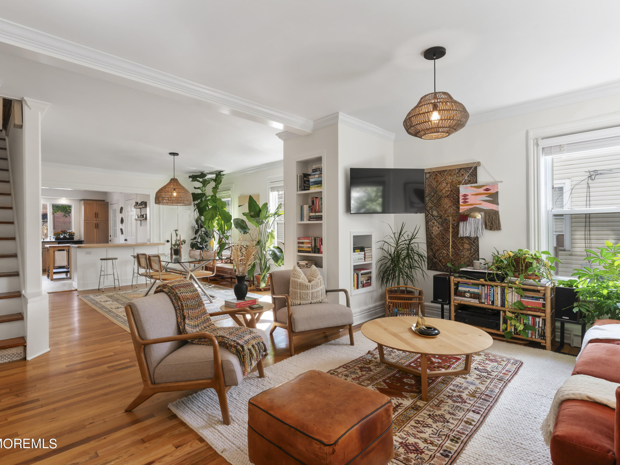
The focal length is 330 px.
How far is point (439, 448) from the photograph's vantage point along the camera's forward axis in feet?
6.38

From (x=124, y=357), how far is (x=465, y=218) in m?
4.25

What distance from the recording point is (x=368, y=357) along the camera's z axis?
325 centimetres

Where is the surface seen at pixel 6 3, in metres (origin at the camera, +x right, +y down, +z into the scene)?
(-1.90, -1.43, 2.02)

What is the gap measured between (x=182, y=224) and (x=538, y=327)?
7.79 m

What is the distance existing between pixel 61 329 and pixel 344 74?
14.7 ft

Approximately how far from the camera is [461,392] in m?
2.60

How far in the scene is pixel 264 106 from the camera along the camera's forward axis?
3847 mm

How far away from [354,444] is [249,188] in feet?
22.6

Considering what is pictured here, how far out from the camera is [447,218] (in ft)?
15.0

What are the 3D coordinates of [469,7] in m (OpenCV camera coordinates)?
(1.03, -1.46, 2.21)

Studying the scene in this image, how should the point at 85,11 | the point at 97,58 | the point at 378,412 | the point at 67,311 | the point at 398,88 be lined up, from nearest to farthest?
1. the point at 378,412
2. the point at 85,11
3. the point at 97,58
4. the point at 398,88
5. the point at 67,311

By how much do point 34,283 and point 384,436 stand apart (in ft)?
11.6

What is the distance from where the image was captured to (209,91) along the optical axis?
3339 millimetres

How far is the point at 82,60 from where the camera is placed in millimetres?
2548

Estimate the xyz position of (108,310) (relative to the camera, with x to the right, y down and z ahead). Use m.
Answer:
(-3.11, 1.20, 5.04)

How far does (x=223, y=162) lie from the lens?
700 centimetres

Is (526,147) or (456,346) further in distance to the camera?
(526,147)

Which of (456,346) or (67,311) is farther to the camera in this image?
(67,311)

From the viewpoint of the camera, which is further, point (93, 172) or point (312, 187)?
point (93, 172)

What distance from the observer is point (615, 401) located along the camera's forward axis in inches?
56.8

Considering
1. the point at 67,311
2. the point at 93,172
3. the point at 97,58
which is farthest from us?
the point at 93,172

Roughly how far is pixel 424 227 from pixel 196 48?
3640 mm
